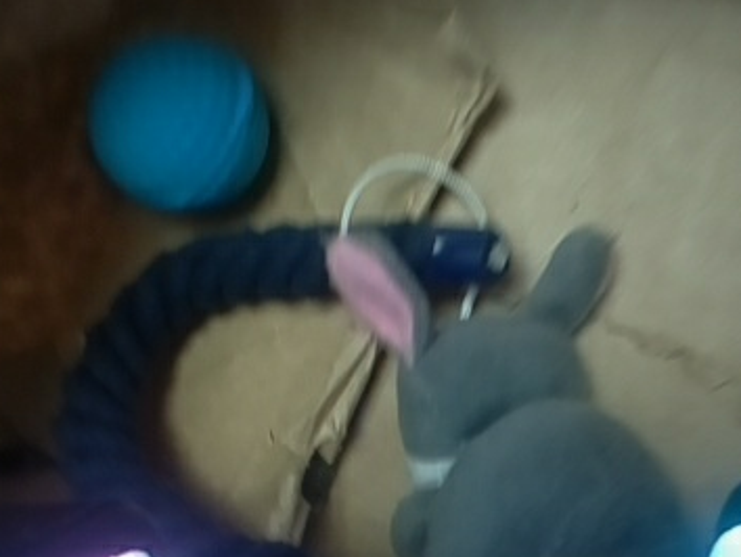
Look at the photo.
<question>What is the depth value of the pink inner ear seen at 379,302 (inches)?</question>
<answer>Its depth is about 5.1 inches.</answer>
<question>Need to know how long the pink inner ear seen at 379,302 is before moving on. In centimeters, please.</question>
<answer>Around 2.4 centimeters long.</answer>
